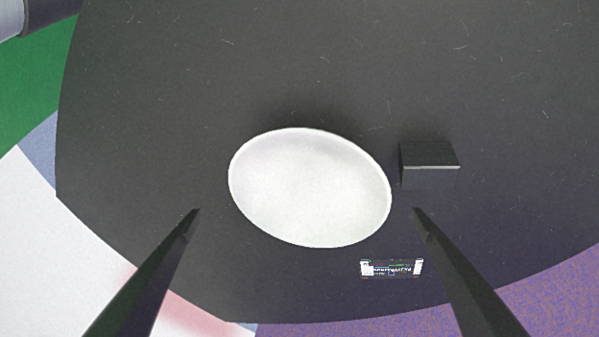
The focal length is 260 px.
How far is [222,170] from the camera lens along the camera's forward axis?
26.3 centimetres

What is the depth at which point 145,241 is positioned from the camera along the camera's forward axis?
0.45 m

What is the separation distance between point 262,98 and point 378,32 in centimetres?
10.1

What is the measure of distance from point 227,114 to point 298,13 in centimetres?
10.6

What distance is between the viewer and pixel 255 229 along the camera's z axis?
0.32 m

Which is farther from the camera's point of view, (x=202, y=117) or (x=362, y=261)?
(x=362, y=261)

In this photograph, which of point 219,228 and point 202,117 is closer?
point 202,117

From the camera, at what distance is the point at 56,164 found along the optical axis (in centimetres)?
37.4

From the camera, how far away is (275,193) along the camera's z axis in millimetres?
258

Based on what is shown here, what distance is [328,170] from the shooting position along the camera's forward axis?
0.23m

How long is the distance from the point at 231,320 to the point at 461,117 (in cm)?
81.0

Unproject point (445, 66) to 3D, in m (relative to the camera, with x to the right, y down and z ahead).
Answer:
(0.101, -0.070, 0.151)

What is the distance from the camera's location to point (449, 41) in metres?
0.14

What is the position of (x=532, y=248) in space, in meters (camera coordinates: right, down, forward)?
(0.317, 0.108, 0.242)

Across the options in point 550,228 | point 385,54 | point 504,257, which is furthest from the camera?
point 504,257

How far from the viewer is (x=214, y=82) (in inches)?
7.80
